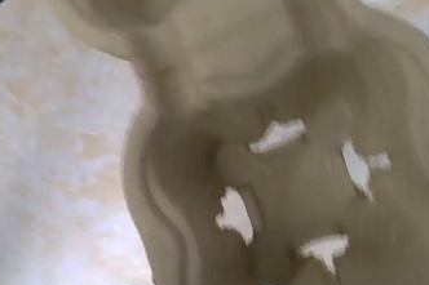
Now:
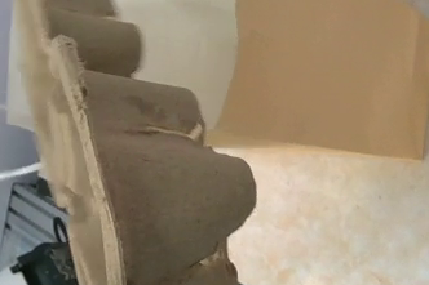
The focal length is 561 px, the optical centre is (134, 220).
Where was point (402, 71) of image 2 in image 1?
hidden
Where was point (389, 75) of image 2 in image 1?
hidden
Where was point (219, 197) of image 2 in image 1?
moved
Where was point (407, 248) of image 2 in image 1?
out of view
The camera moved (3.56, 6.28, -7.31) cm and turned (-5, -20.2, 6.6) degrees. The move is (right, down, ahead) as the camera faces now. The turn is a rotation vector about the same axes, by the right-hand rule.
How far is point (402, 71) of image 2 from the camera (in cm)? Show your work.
Match in image 1: hidden, so can't triangulate
Estimated depth ~ 39.5 cm
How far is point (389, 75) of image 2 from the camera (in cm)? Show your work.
Match in image 1: hidden, so can't triangulate
Estimated depth ~ 37.2 cm
